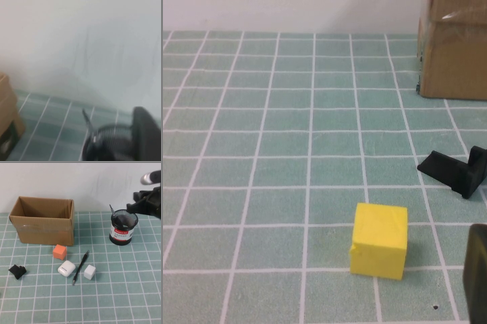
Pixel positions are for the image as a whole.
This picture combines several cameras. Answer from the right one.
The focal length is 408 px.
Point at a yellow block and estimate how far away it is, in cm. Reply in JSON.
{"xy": [380, 240], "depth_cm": 25.5}
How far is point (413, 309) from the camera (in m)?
0.26
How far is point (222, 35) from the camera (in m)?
0.56
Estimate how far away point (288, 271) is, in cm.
27.9
